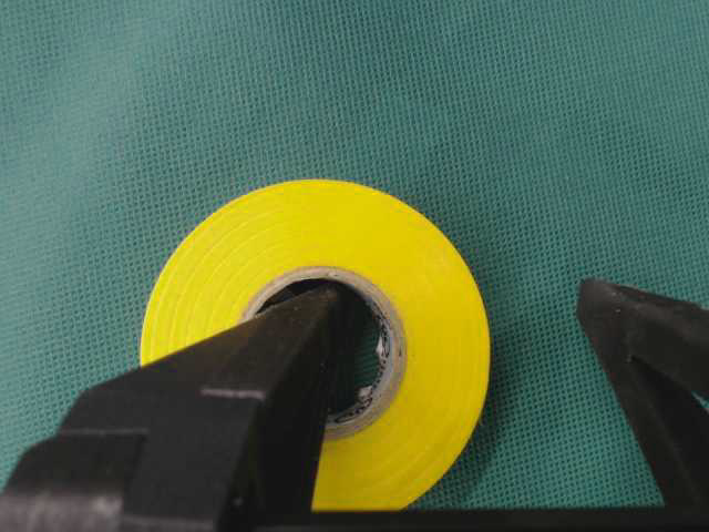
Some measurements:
**Question:** How do the surface at x=105, y=435 and the green woven cloth at x=532, y=133 compare, which is closer to the camera?
**Answer:** The surface at x=105, y=435

**Question:** What is the distance between the camera and the grey cardboard core at x=393, y=368?
**Answer:** 15.6 centimetres

**Question:** In terms of distance from the camera, by what margin does the surface at x=522, y=261 exceed the surface at x=152, y=390?
**Answer:** 9.2 centimetres

